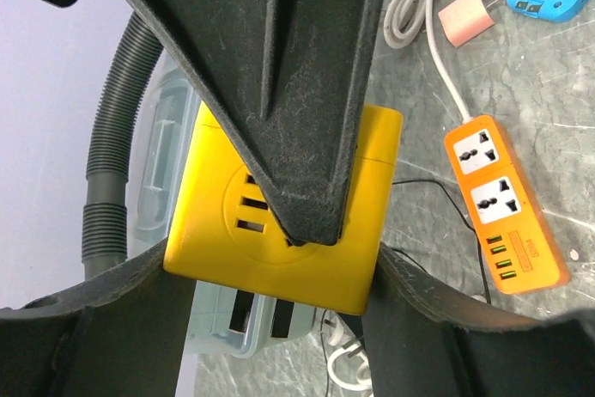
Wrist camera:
Is the gripper to the left or right of the light blue power strip @ x=550, y=2 in the image? Answer: Left
Which way, up or down in the image, would the orange power strip @ x=523, y=257 have to slide to end up at the light blue power strip @ x=550, y=2? Answer: Up
Please indicate whether the gripper jaws are to the right or left of the orange power strip @ x=523, y=257 in the image. Answer: Left
